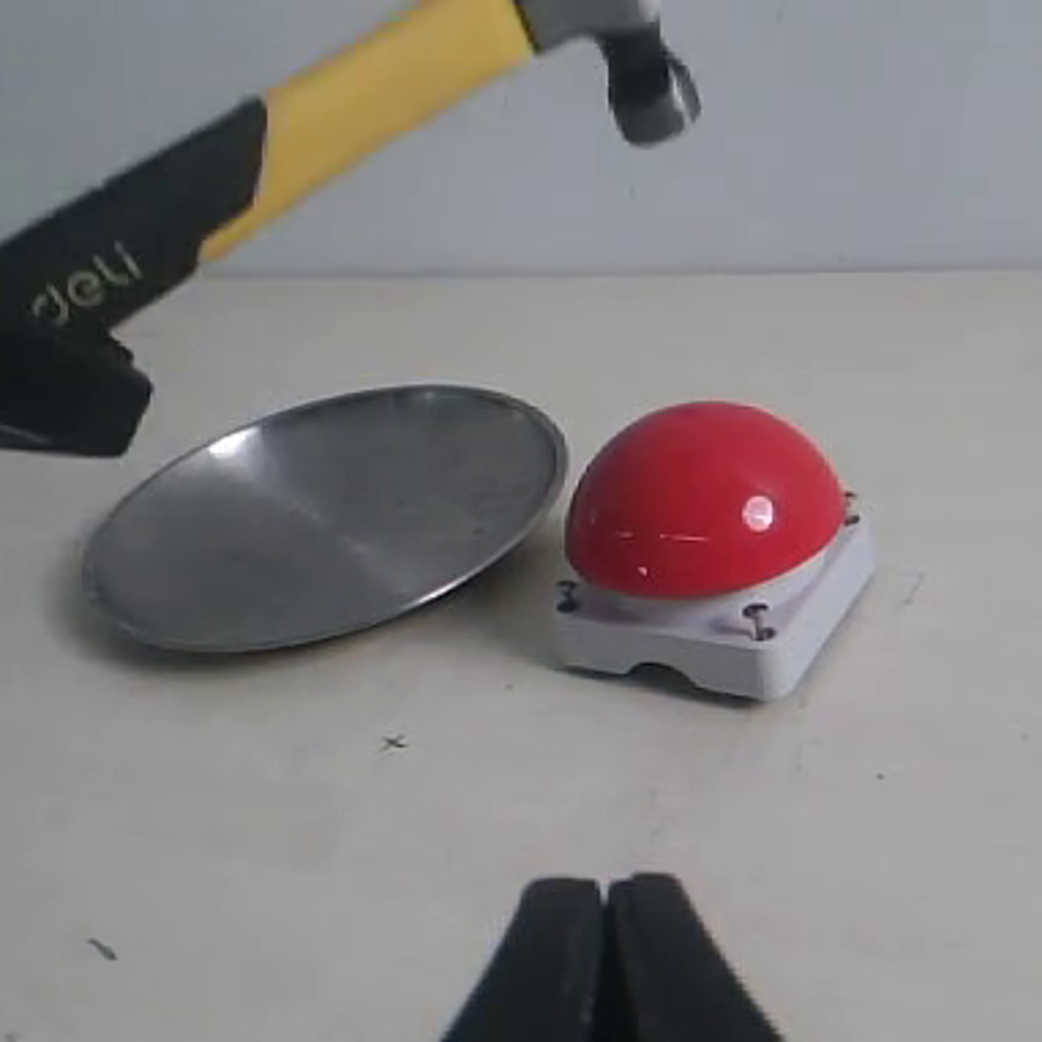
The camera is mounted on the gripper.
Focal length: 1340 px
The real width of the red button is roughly 8.8 cm.
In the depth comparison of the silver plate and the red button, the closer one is the red button.
